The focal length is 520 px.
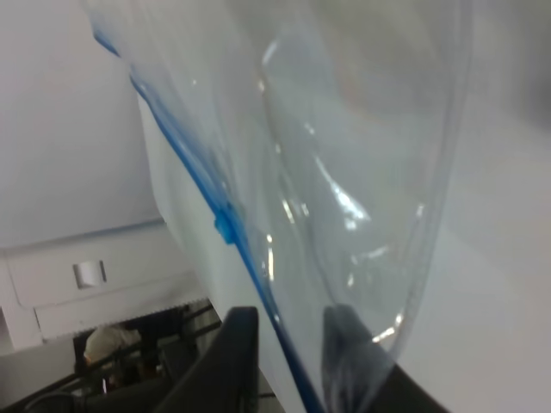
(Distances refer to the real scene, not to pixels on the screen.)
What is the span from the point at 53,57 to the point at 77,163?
152 millimetres

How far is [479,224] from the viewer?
0.154 m

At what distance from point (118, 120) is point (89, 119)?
0.038m

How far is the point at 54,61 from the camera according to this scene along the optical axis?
2.262ft

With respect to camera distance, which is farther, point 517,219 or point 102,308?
point 102,308

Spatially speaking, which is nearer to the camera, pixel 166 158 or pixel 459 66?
pixel 459 66

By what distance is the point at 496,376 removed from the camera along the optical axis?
163mm

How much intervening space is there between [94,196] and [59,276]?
1.950 ft

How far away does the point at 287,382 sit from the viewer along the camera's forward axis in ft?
1.167

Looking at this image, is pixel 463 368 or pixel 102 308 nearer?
pixel 463 368

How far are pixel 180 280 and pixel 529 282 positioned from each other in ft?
4.283

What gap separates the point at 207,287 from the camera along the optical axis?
52.9 cm

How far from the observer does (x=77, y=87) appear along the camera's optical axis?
71.1cm

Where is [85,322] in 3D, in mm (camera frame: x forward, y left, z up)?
(1377, 499, -299)

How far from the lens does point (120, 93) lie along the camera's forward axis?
726 mm

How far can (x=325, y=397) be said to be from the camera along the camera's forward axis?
3.19 inches

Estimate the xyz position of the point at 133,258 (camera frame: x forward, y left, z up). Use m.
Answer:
(1.326, 0.361, -0.128)
